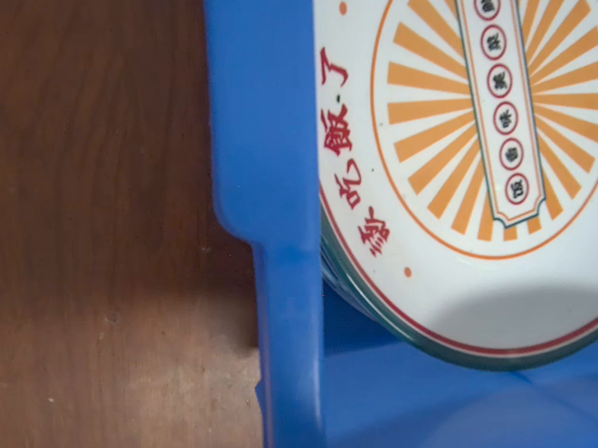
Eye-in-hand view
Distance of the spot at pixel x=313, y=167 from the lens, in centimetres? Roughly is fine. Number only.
8
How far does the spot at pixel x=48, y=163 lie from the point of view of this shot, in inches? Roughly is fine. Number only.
6
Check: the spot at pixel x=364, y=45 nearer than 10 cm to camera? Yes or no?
no
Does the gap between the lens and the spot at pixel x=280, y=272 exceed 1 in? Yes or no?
yes
